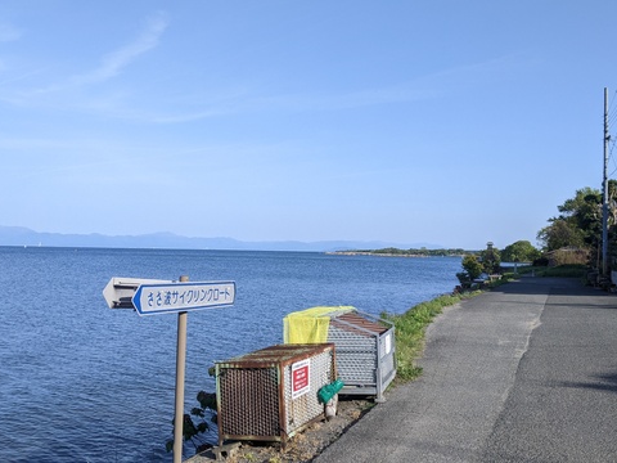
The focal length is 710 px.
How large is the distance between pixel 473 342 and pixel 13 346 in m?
13.9

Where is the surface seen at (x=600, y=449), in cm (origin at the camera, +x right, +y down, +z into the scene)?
(295, 220, 706)

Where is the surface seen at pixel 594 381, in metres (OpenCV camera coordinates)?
(4.29, 2.25, 10.48)

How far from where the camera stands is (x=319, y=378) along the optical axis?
859cm

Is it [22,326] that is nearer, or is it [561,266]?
[22,326]

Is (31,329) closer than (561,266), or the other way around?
(31,329)

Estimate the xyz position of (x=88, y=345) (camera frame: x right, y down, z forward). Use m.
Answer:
(-6.47, 3.35, 21.22)

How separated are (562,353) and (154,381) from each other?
8.48 m

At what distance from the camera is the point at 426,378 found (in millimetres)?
10967

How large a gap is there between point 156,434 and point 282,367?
5.02 meters

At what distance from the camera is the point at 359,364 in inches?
374

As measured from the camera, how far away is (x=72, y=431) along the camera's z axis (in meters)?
12.0

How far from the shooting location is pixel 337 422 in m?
8.71

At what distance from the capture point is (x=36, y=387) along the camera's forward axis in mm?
15458

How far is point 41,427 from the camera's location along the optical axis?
12.3 meters

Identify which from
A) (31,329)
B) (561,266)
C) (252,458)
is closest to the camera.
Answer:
(252,458)

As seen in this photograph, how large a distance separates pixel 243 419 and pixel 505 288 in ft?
87.0

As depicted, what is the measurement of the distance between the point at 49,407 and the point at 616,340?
11406mm

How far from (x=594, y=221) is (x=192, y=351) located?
37913 millimetres

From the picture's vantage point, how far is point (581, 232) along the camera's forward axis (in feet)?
224

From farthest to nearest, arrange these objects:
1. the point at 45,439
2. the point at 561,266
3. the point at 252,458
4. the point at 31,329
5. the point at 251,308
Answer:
the point at 561,266, the point at 251,308, the point at 31,329, the point at 45,439, the point at 252,458

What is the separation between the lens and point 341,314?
10.1 m

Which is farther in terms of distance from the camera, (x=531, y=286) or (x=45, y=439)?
(x=531, y=286)
